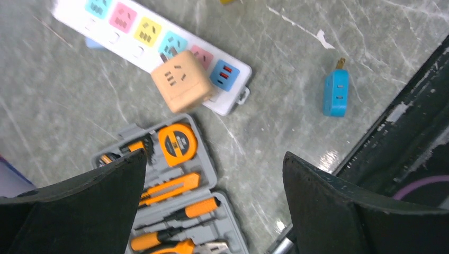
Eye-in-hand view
From the viewpoint of someone standing in front of the camera but facing toward the lens, on which side, right or left, does the small blue adapter seen at (337, 80) sit relative to the tan plug seen at (184, 85)?
Answer: left
A tray lid slides in from the camera's right side. Which is hidden last: the small blue adapter seen at (337, 80) or the socket seen at (225, 73)?
Answer: the socket
If the tan plug seen at (184, 85) is the target, is a leftward correction in the camera view the wrong move?
Answer: no
